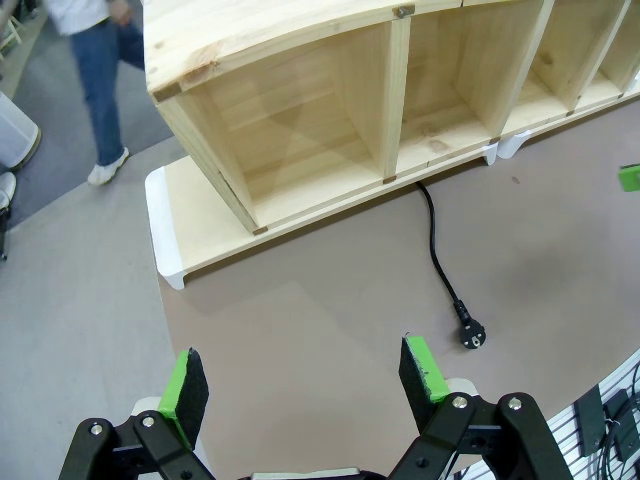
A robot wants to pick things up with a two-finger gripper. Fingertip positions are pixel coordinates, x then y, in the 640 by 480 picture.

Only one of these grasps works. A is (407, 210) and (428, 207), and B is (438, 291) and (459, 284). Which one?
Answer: B

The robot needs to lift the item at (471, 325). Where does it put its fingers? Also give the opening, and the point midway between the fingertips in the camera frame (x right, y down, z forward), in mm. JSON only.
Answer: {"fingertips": [[447, 315], [468, 302]], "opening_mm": 36, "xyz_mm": [192, 88, 473]}

